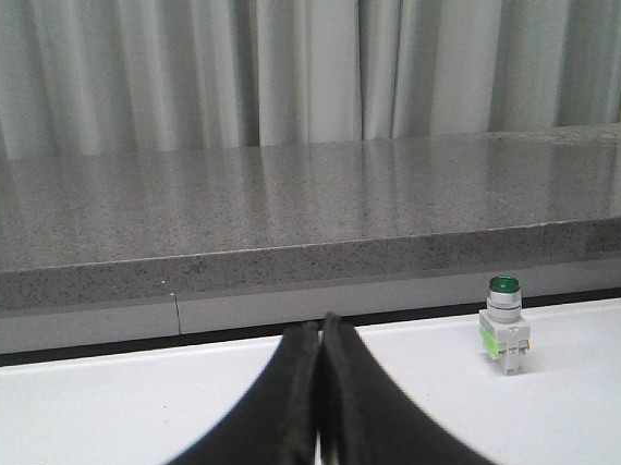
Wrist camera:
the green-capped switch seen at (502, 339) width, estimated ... 0.041 m.
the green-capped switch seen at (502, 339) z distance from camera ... 0.449 m.
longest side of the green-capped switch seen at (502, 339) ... 0.085 m.
